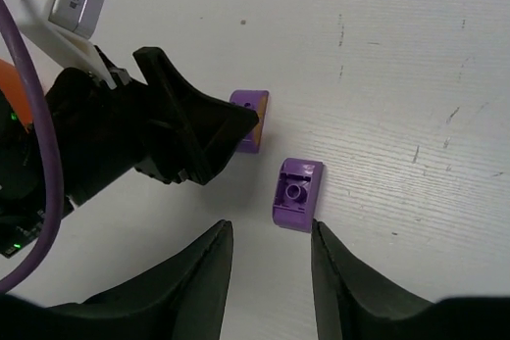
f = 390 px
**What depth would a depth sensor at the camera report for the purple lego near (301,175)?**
Roughly 330 mm.

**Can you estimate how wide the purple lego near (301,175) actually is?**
Roughly 36 mm.

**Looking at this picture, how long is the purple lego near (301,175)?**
Roughly 60 mm.

